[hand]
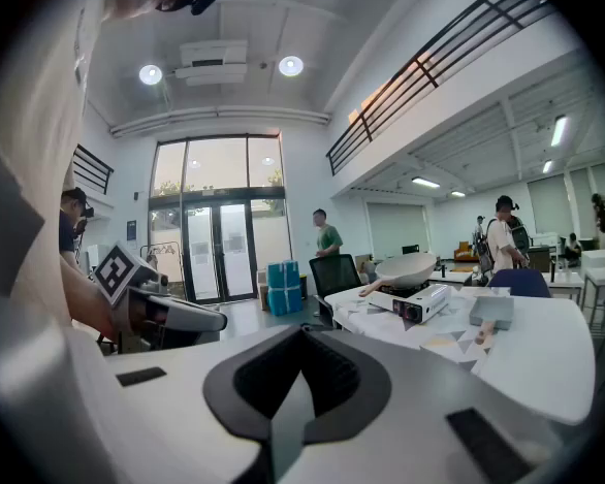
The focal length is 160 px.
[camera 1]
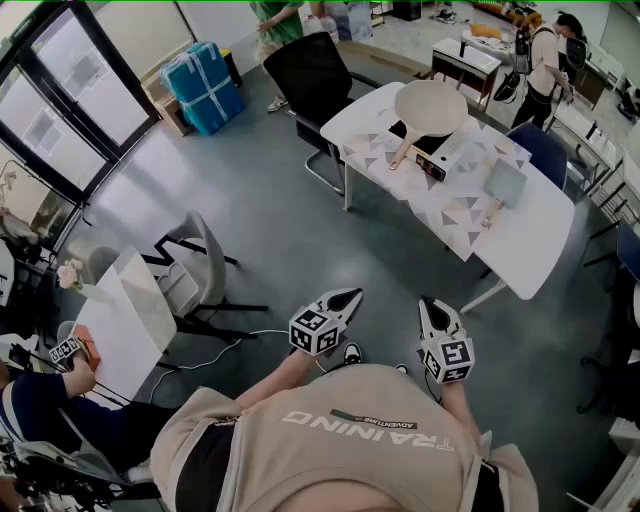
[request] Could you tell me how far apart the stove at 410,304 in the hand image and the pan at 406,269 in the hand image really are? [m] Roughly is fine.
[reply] 0.3 meters
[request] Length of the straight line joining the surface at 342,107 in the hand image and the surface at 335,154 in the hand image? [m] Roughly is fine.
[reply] 1.3 meters
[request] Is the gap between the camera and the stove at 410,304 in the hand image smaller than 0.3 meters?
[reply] no
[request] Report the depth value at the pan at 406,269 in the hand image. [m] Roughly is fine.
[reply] 0.8 meters
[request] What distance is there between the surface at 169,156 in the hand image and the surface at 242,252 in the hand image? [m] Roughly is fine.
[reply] 3.4 meters
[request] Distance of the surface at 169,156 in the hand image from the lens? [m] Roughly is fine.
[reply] 3.2 meters
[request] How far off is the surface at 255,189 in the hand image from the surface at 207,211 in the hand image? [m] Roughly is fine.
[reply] 1.3 meters
